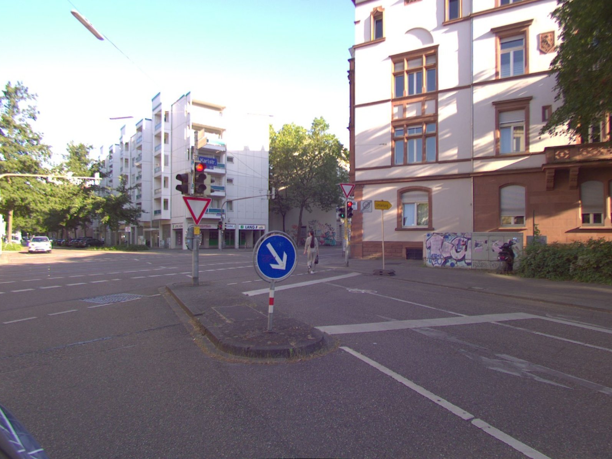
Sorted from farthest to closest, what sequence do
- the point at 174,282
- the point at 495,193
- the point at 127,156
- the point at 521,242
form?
the point at 127,156, the point at 495,193, the point at 521,242, the point at 174,282

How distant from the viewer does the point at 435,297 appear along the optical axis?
9800mm

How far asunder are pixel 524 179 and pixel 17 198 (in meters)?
53.5

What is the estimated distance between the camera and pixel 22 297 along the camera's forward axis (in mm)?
8830

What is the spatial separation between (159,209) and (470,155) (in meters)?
41.9

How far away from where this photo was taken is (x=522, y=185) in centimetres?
2014

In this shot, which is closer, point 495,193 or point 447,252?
point 447,252

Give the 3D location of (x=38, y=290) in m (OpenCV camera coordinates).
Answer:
(-6.90, 1.53, 9.88)

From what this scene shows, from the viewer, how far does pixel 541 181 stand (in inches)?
769

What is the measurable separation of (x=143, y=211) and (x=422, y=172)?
133 ft

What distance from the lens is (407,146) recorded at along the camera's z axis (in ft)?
76.4

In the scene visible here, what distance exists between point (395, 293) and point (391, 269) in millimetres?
7630

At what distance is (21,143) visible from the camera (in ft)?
166

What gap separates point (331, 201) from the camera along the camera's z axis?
2375 inches

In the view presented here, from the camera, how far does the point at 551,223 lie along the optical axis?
759 inches

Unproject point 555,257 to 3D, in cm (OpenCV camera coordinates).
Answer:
(853, 92, 1300)

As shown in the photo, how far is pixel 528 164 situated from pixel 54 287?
21.2 metres

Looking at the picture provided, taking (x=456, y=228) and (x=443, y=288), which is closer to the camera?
(x=443, y=288)

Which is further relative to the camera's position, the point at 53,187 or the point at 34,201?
the point at 53,187

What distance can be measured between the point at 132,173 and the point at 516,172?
59972 millimetres

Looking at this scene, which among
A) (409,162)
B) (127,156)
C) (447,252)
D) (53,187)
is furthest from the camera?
(127,156)

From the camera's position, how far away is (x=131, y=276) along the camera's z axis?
13.5 meters

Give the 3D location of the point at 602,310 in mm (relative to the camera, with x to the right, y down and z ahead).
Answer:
(6436, 1697, 8264)
